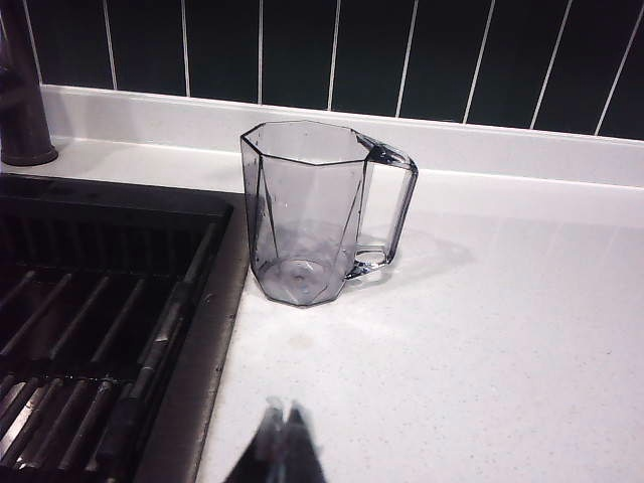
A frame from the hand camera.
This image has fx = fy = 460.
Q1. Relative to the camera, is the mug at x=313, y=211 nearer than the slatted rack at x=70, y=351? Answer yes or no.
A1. Yes

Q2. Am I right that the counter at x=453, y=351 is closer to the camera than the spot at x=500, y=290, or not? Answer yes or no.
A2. Yes

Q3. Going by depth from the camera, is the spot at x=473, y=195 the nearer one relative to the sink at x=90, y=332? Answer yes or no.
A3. No

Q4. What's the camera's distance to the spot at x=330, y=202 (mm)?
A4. About 265 millimetres

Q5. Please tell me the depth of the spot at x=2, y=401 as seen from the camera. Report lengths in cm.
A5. About 29 centimetres

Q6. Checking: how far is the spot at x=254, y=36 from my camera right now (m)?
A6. About 0.47 metres

